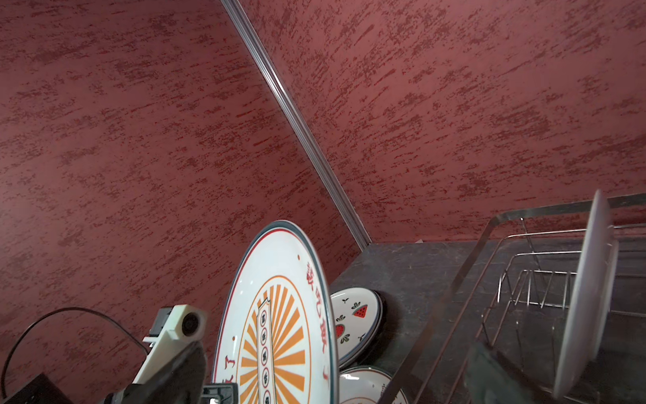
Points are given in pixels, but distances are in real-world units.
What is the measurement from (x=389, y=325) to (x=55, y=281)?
667mm

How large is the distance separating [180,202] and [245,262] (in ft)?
1.716

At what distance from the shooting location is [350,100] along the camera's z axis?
0.665 metres

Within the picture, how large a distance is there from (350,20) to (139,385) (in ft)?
2.067

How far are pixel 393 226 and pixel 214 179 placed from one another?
0.521 metres

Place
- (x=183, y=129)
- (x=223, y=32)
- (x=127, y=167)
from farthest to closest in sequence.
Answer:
(x=223, y=32) → (x=183, y=129) → (x=127, y=167)

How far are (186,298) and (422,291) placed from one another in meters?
0.547

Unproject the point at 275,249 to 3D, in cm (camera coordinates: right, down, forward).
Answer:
(-3.6, 3.4, 20.8)

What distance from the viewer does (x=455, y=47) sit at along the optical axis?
43.7cm

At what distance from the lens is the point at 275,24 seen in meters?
0.728

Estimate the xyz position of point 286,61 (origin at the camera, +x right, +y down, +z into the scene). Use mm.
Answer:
(-101, -374, 770)

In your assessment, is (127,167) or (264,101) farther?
(264,101)

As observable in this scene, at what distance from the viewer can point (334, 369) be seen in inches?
4.67

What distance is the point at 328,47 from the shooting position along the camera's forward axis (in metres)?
0.635

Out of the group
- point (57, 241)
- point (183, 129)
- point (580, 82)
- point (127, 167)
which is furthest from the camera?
point (183, 129)

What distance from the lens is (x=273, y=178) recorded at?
0.811 metres

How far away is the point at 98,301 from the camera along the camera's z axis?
58.3 centimetres

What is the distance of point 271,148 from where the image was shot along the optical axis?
0.819m

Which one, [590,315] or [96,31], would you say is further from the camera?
[96,31]

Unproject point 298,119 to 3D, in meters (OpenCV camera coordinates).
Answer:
(-0.076, -0.243, 0.852)

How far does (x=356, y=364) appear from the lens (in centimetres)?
42.8

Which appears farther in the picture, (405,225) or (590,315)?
(405,225)

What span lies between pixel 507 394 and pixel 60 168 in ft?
2.610
